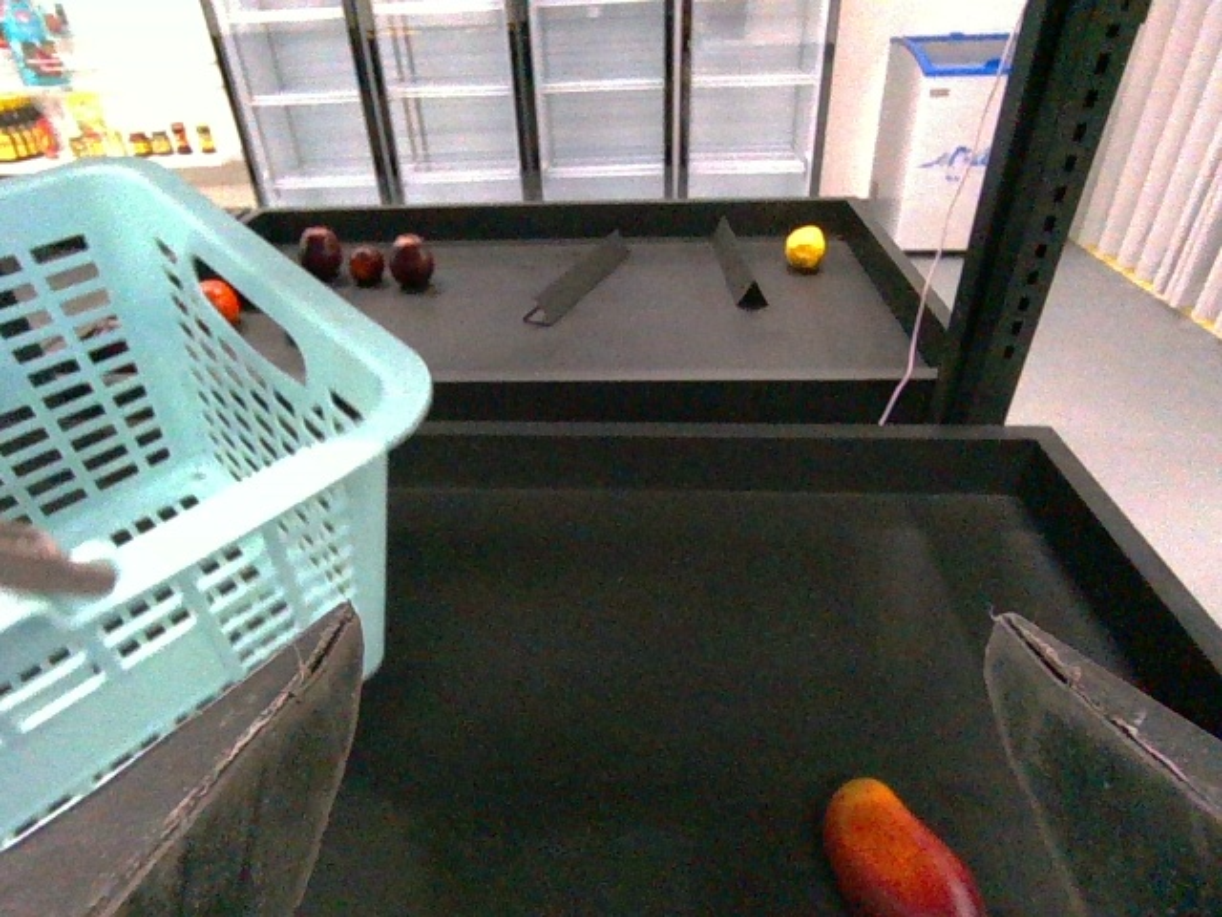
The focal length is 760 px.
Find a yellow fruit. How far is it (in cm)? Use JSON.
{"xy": [804, 249], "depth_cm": 130.9}
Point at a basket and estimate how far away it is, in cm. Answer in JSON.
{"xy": [191, 478], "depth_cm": 51.5}
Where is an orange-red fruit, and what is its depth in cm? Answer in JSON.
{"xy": [900, 853], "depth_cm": 43.4}
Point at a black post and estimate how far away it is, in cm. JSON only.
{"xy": [1041, 190], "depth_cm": 65.1}
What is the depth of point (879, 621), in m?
0.65
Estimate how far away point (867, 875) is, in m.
0.43
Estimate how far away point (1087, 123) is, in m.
0.62
